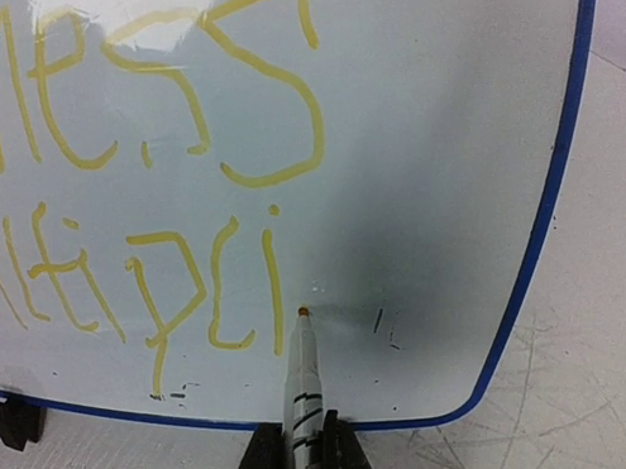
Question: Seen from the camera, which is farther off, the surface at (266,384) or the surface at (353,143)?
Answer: The surface at (266,384)

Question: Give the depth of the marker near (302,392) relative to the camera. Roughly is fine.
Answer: 102mm

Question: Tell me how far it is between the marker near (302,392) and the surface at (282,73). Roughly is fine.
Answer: 78mm

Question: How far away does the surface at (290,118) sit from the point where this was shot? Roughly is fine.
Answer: 108mm

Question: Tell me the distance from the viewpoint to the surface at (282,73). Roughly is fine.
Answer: 102mm

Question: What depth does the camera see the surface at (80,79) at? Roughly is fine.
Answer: 100mm

